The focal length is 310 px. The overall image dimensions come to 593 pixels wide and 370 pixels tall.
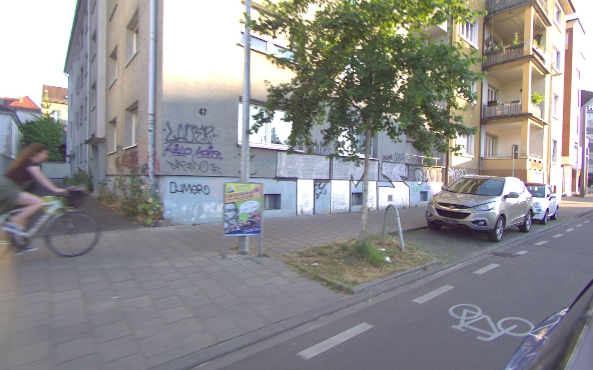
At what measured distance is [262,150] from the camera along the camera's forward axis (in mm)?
9141

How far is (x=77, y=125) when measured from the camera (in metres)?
25.6

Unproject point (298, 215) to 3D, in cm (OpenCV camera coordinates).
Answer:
(19, 106, 1002)

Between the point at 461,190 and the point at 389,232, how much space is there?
284cm

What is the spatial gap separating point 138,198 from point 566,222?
600 inches

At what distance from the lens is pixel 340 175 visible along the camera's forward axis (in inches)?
447

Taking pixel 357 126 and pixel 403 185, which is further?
pixel 403 185

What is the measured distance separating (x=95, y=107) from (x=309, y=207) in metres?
13.4

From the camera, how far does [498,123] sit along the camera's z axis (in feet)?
69.2

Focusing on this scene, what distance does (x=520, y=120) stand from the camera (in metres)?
19.7

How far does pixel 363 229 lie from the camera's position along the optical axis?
780 centimetres

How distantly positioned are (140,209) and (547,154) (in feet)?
83.2

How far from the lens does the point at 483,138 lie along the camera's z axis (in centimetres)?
2009

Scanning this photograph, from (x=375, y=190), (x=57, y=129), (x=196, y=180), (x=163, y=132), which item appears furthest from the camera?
(x=57, y=129)

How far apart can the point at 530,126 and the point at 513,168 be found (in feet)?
8.36

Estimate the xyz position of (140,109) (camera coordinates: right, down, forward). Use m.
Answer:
(-4.46, -2.04, 8.97)

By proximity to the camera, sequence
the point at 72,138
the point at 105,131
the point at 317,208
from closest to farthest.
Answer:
the point at 317,208 < the point at 105,131 < the point at 72,138

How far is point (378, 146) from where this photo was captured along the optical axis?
1287 cm

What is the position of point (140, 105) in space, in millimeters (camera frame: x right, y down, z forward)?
(-4466, -2131, 8980)

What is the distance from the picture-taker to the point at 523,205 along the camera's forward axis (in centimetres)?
882

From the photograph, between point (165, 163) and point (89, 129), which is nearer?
point (165, 163)

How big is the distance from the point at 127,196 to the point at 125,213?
0.47 metres

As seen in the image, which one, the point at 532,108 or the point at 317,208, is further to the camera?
the point at 532,108
